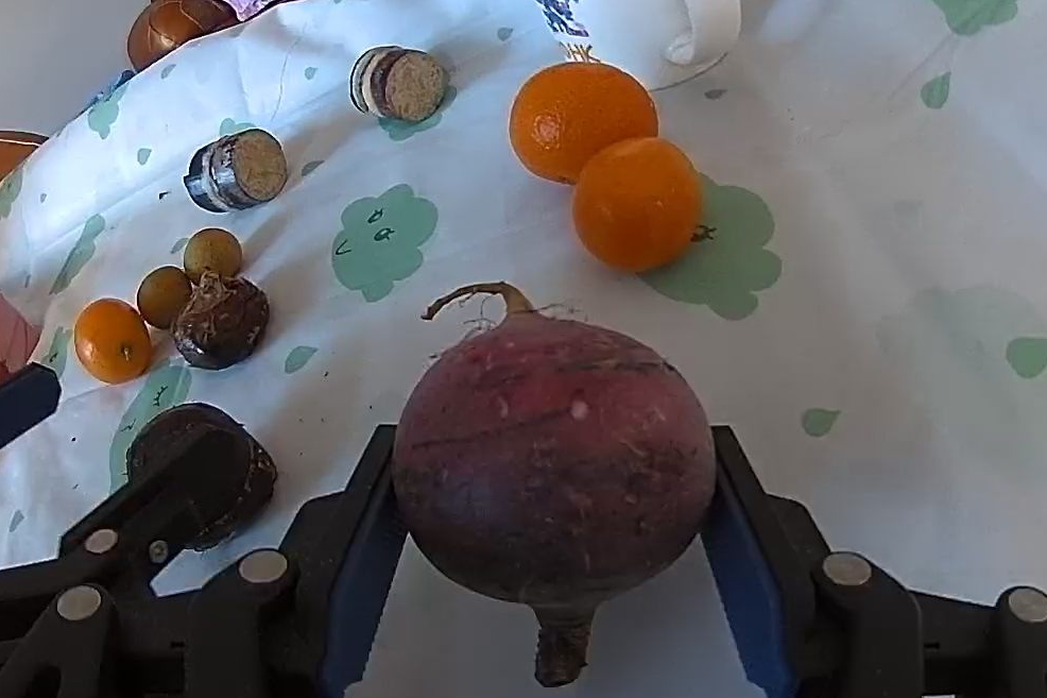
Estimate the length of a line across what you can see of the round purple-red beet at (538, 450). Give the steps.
Physical size ≈ 4.6 cm
Endpoints: (437, 569), (634, 339)
Size in the image = √((634 − 437)² + (569 − 339)²) = 303 px
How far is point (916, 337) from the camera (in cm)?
13.9
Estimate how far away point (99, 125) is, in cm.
37.8
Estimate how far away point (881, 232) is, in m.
0.164
